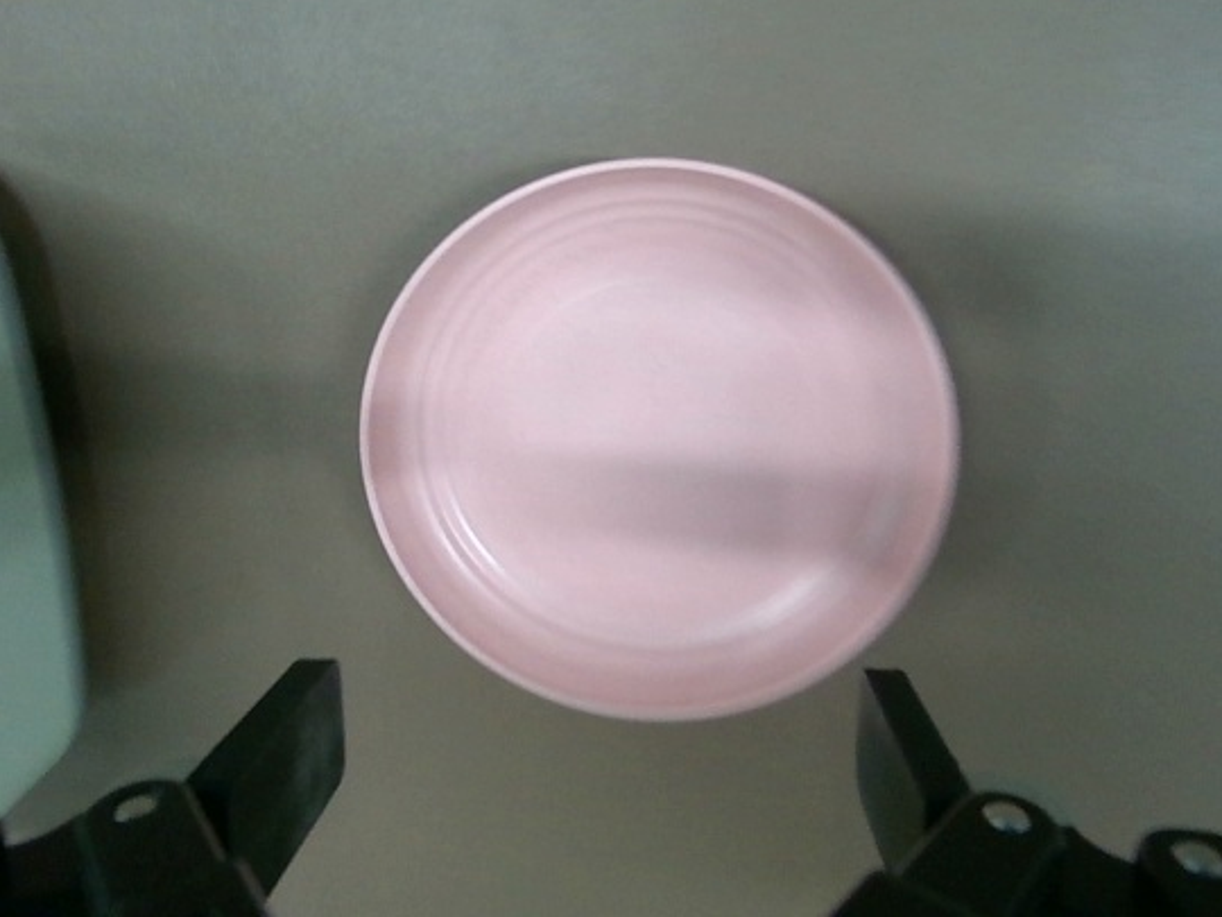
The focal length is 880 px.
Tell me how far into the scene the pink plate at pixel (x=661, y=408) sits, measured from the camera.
That's 31.4 cm.

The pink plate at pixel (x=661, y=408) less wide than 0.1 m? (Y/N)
N

